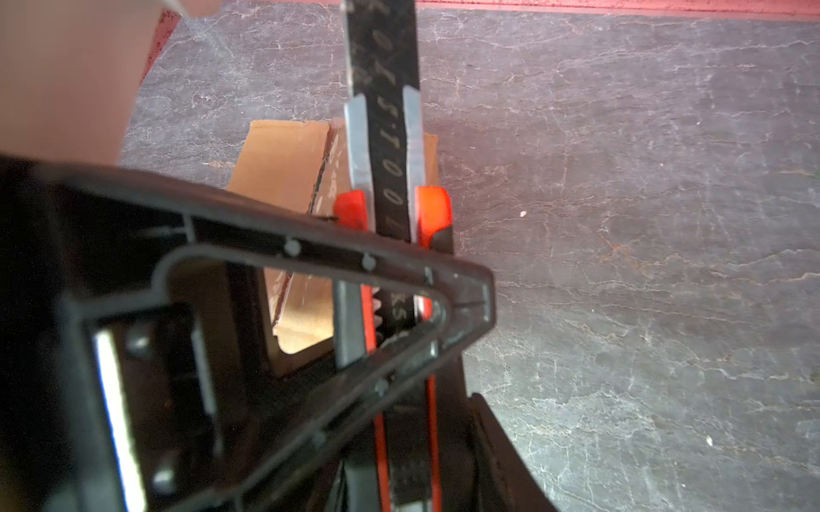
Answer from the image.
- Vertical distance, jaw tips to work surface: 21 centimetres.
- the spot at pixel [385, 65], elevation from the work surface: 26 centimetres.
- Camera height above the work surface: 31 centimetres.
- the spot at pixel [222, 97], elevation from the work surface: 0 centimetres.
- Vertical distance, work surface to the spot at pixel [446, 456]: 22 centimetres.
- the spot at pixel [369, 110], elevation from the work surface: 26 centimetres.
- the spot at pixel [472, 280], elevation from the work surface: 24 centimetres.
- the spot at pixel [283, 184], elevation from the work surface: 17 centimetres.
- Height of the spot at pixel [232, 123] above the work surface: 0 centimetres.
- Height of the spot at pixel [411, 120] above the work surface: 25 centimetres.
